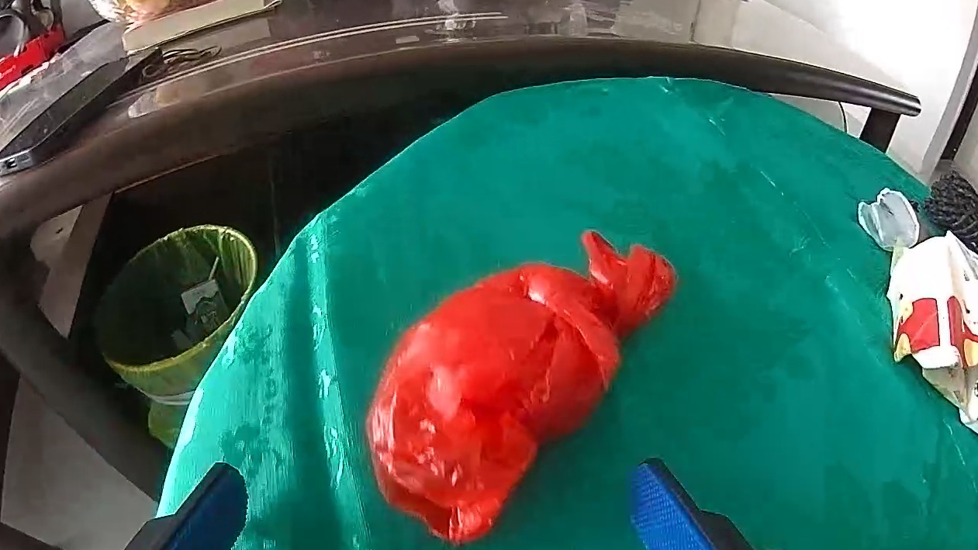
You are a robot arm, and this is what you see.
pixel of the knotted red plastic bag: x=502, y=379
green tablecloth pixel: x=712, y=224
